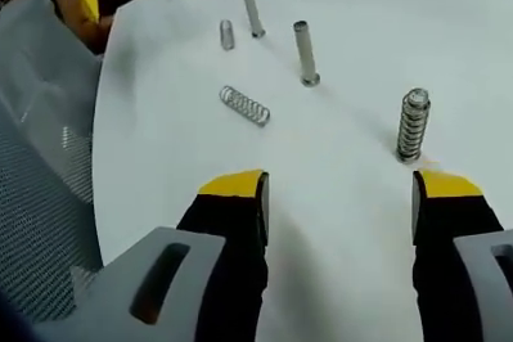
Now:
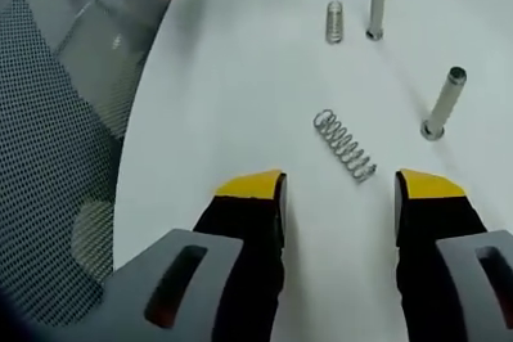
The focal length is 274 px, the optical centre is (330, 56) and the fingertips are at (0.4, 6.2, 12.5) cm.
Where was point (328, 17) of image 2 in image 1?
[221, 32]
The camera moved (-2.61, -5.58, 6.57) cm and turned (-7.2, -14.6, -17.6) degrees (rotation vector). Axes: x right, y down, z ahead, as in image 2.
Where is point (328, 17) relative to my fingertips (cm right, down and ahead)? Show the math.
In image 1: (221, 32)
Lens distortion: small
Corrected for the turn = (221, 32) rotated by (7.2, 14.6, 17.6) degrees = (310, -21)
Shift in y = -21 − 17 = -38 px
Pixels from centre = -21 − 56 = -77 px
Depth = (focal length × move down − pixels from centre × move ahead) ÷ shift = (274 × (-5.58) − (-77) × 6.57) ÷ (-38) = (-1528.92 − (-505.89)) ÷ (-38) = -1023.03 ÷ (-38) = 26.9 cm
Right of the camera = (x − centre x) × depth ÷ focal length = (328 − 330) × 26.9 ÷ 274 = -0.2 cm
Down from the camera = (y − centre y) × depth ÷ focal length = (17 − 56) × 26.9 ÷ 274 = -3.8 cm
From the fingertips = (right, down, depth) − fingertips = (-0.2, -3.8, 26.9) − (0.4, 6.2, 12.5) = (-0.6, -10.0, 14.4) cm
Between the fingers? no
